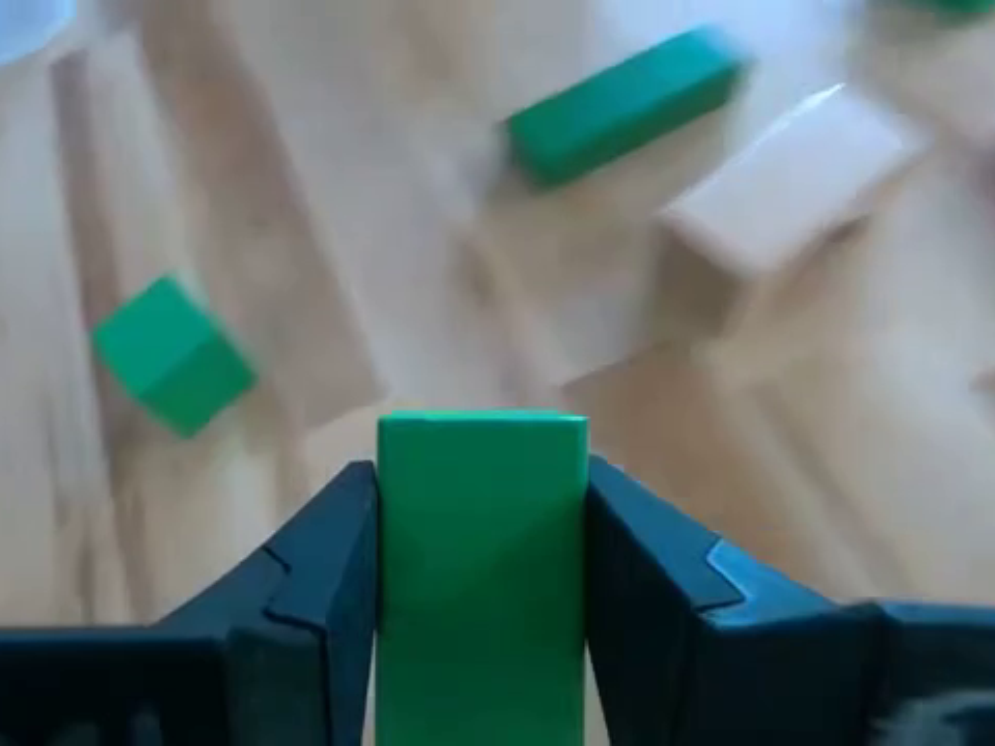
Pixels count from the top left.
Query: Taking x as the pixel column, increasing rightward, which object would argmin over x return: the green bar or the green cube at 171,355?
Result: The green cube.
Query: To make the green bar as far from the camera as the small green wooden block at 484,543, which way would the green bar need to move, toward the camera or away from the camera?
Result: Toward the camera.
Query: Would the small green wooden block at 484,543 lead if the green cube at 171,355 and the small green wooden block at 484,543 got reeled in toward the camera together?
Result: Yes.
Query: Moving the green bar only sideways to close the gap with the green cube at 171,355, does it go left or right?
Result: Left.
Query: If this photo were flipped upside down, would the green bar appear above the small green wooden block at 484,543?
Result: No.
